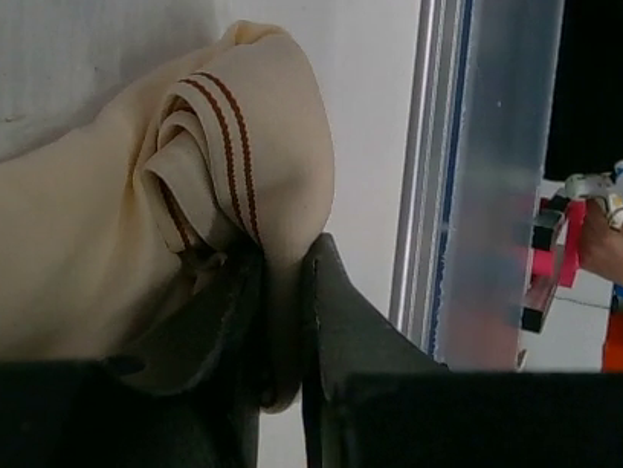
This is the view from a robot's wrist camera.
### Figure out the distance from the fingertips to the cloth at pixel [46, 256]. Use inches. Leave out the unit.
2.5

